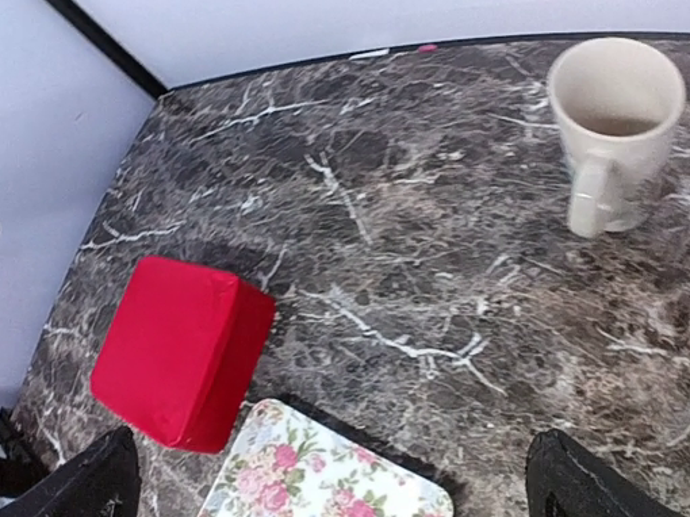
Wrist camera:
- I need to know which of the mug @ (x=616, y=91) and the red box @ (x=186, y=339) is closer to the gripper fingertips.
- The mug.
- To center the floral tray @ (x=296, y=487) on the gripper's axis, what sideways and vertical motion is required? Use mm. A rough figure will do.
- 31 mm left and 278 mm down.
- Please estimate how far the floral tray lies ahead of the gripper tips along its pointing axis. Use mm. A rough figure will do.
- 170 mm.
